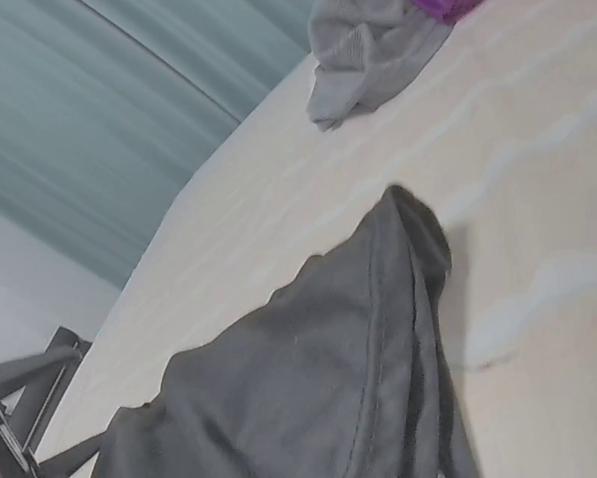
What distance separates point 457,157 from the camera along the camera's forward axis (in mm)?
201

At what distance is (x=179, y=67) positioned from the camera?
63.11 inches

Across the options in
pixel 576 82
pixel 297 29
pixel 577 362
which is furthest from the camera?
pixel 297 29

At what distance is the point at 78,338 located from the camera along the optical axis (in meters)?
2.279

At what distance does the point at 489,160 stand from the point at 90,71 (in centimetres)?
193.3

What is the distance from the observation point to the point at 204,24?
4.856 feet

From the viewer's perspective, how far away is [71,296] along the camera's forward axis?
2.382 meters

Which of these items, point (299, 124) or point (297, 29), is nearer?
point (299, 124)

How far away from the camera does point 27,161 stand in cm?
199.3

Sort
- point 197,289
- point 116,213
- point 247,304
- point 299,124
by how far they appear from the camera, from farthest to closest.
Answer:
point 116,213
point 299,124
point 197,289
point 247,304

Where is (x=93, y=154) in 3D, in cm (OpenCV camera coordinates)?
(-107.0, -48.8, 193.7)

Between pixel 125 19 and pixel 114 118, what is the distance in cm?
49.2

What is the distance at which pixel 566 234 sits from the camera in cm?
12.0

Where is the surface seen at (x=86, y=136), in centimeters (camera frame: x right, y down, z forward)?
(-107.0, -57.0, 186.7)

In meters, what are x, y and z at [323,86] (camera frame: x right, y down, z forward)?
(0.026, -0.160, 0.408)

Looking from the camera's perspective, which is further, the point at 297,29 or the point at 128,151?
the point at 128,151

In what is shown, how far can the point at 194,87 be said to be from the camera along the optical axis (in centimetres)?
165.8

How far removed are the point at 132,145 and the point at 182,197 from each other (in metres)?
0.700

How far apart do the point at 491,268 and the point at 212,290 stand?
0.292 m

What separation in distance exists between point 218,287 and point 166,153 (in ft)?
5.517

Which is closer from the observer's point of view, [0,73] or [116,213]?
[0,73]

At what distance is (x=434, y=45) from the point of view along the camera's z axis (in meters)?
0.342

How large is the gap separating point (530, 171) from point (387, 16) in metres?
0.261
